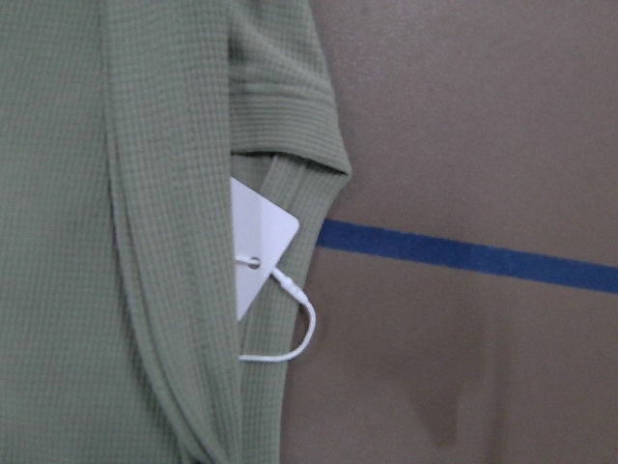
[INFO] nearer the camera, the spot at (483, 92) or the spot at (133, 155): the spot at (133, 155)
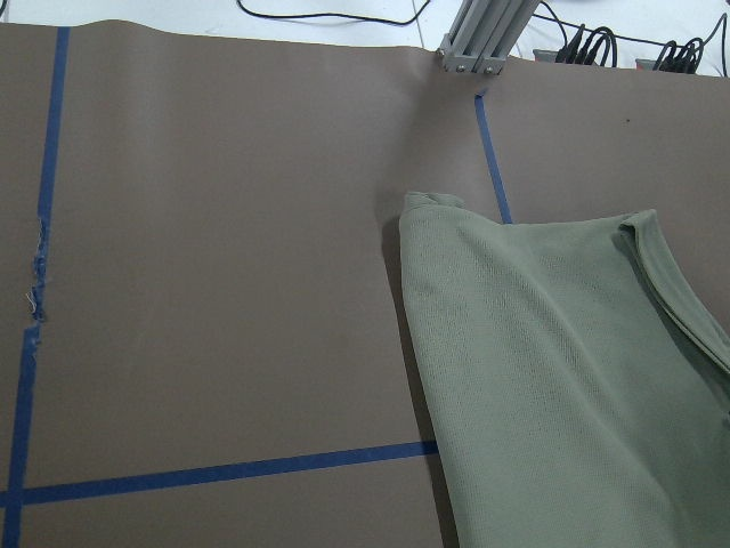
[INFO] nearer the camera, the spot at (314, 151) or the spot at (548, 126): the spot at (314, 151)
